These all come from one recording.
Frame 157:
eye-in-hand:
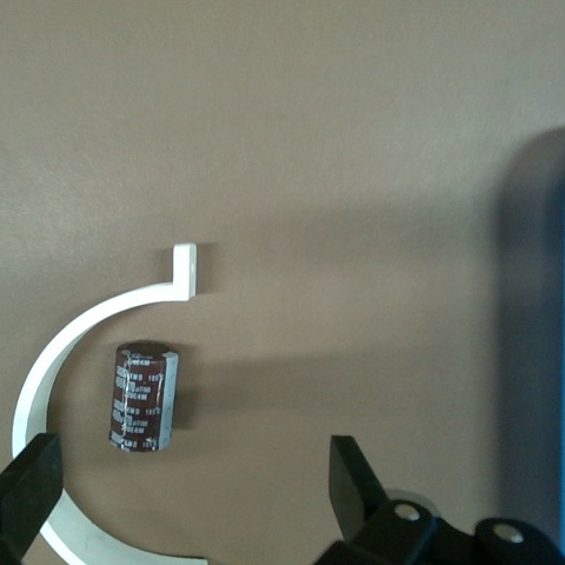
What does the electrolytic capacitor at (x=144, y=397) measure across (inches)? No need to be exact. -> ~1 inch
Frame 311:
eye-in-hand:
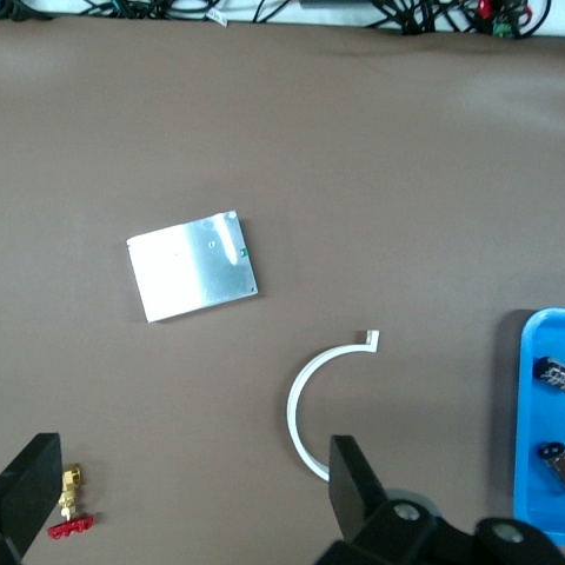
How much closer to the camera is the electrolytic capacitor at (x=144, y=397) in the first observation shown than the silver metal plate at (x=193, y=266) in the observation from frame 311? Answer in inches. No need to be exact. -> 12 inches
